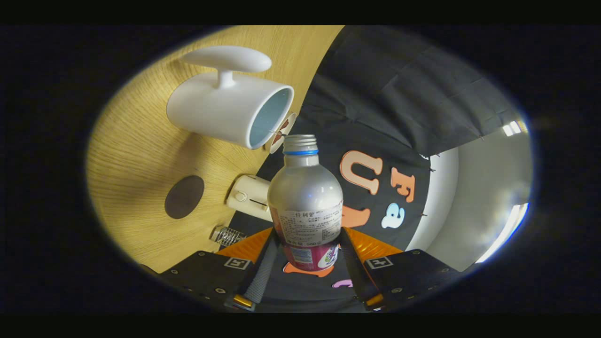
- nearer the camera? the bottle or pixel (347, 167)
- the bottle
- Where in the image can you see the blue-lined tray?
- not in frame
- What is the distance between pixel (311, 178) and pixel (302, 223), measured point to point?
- approximately 38 millimeters
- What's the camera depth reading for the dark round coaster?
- approximately 224 millimeters
